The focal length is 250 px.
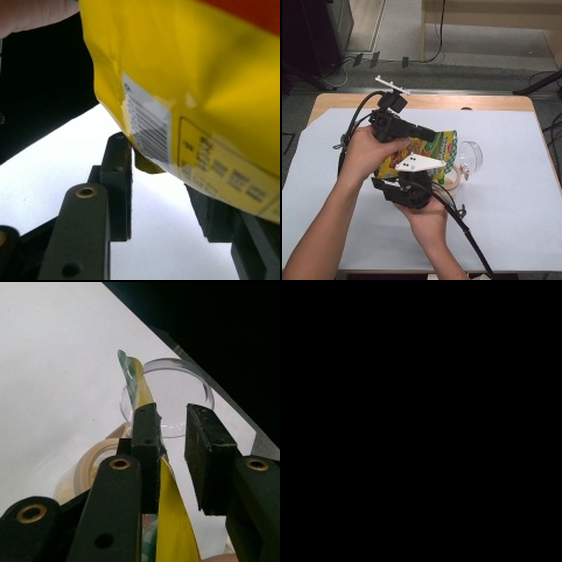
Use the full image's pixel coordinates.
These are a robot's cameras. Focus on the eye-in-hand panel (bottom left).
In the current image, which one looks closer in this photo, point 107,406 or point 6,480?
point 6,480

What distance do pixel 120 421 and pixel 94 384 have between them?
6.6 centimetres

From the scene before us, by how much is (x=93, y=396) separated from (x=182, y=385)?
184mm

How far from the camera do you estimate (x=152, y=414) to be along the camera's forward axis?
104mm

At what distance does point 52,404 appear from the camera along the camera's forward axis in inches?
12.64

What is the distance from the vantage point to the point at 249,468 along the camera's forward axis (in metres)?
0.073

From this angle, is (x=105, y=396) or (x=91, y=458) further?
(x=105, y=396)

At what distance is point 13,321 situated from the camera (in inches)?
13.59

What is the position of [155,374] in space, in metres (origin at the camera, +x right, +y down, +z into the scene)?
(0.012, -0.036, 0.195)

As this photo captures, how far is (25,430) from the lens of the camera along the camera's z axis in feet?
0.957

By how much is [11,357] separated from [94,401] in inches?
4.66

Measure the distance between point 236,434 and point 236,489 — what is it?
0.431m

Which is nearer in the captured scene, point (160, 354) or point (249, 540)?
point (249, 540)

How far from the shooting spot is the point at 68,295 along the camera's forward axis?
41.7 cm

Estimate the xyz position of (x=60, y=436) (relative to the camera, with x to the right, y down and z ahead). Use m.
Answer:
(-0.097, 0.018, 0.309)

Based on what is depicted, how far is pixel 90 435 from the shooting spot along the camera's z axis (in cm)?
32.9

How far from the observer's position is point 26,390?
0.312 m
